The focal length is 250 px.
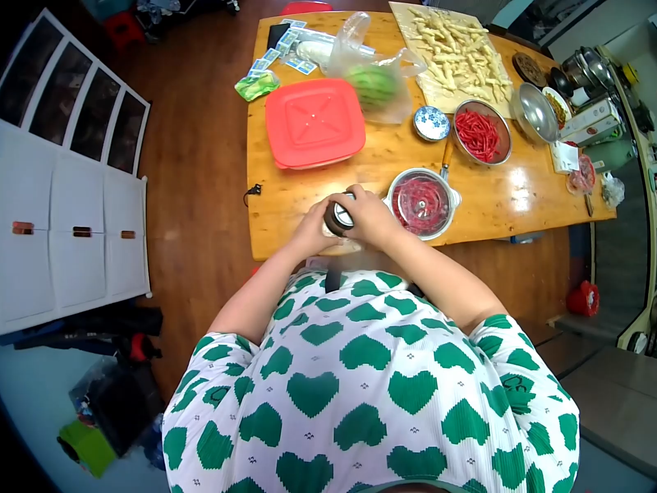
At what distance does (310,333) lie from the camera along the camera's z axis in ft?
0.895

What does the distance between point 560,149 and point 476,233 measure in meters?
0.562

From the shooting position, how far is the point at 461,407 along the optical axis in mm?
168

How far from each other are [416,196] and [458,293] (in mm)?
308

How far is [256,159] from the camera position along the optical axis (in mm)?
668

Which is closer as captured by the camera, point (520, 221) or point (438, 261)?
point (438, 261)

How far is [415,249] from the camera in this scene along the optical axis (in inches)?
16.76

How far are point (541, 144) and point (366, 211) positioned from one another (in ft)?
2.785

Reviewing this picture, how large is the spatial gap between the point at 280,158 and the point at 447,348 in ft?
1.635

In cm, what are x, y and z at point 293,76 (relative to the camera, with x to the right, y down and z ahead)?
(-12.4, -53.1, 66.8)

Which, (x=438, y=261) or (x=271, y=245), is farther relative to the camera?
(x=271, y=245)

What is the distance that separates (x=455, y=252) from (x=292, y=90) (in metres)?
1.416

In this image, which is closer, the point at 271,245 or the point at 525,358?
the point at 525,358

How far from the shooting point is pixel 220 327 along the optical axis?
1.235 feet

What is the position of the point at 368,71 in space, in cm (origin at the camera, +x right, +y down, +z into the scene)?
(8.6, -42.4, 50.4)

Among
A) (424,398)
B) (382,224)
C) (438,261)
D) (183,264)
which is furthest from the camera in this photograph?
(183,264)

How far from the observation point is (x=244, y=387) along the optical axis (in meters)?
0.220

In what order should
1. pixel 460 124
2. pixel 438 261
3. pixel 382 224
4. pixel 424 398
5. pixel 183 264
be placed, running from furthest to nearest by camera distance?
pixel 183 264, pixel 460 124, pixel 382 224, pixel 438 261, pixel 424 398

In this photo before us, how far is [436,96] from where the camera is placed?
0.645 m

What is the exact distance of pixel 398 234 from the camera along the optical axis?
1.461 feet

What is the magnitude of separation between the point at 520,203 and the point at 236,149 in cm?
142.8

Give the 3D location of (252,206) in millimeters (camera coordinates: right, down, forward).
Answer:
(-210, -108, 670)

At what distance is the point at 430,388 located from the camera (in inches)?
7.62
